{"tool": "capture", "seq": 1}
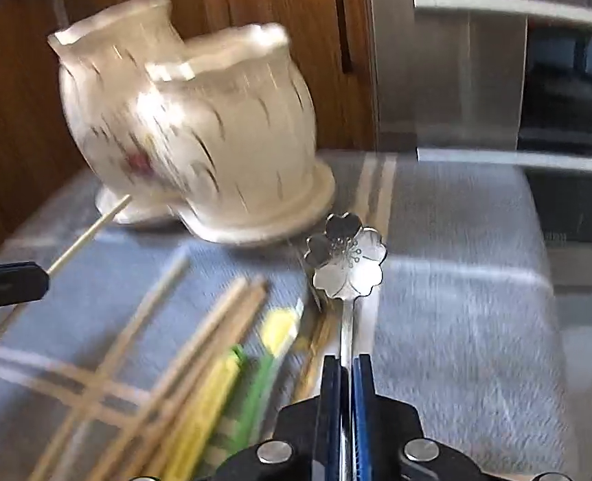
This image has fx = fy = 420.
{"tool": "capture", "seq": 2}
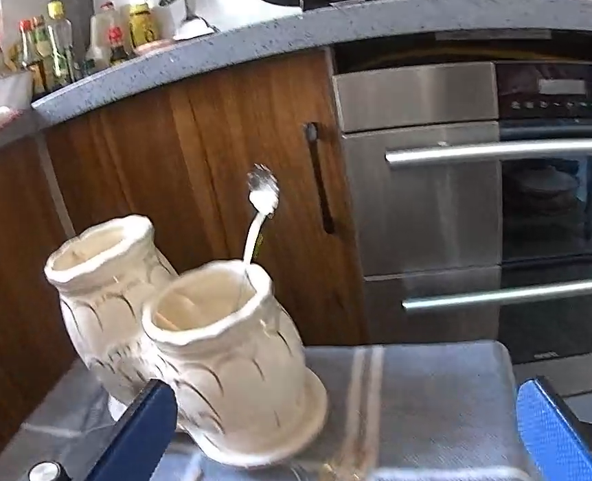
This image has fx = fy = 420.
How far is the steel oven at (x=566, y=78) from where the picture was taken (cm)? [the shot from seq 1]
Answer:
~45.4 centimetres
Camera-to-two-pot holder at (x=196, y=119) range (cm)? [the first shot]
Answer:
~19.9 centimetres
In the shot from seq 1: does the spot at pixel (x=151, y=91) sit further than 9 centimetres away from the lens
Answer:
yes
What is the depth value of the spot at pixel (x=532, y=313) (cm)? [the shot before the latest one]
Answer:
~18.3 centimetres
